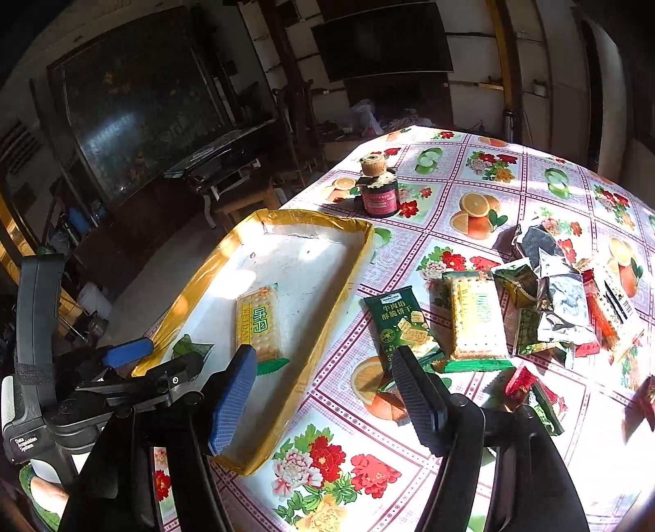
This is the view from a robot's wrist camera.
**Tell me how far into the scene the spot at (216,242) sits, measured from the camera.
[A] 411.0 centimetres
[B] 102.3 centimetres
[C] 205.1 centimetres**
[C] 205.1 centimetres

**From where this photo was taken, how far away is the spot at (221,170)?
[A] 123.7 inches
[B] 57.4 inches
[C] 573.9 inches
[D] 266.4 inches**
[B] 57.4 inches

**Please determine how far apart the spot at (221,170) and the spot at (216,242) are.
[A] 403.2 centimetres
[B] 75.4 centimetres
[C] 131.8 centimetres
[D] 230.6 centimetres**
[B] 75.4 centimetres

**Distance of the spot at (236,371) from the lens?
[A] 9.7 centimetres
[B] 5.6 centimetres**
[A] 9.7 centimetres

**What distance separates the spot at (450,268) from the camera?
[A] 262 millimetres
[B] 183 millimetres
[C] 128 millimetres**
[A] 262 millimetres

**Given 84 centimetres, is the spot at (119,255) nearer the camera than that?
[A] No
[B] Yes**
[A] No

